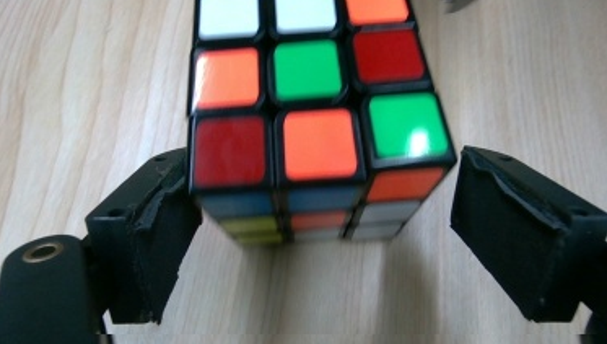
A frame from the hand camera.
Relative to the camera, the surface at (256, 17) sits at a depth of 7.8 centimeters.
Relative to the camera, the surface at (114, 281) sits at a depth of 6.5 centimeters.
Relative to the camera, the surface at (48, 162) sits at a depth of 13.6 centimeters.
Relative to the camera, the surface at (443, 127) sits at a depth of 6.6 centimeters.
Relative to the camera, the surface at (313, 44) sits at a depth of 7.5 centimeters.
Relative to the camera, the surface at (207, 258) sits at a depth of 11.9 centimeters.
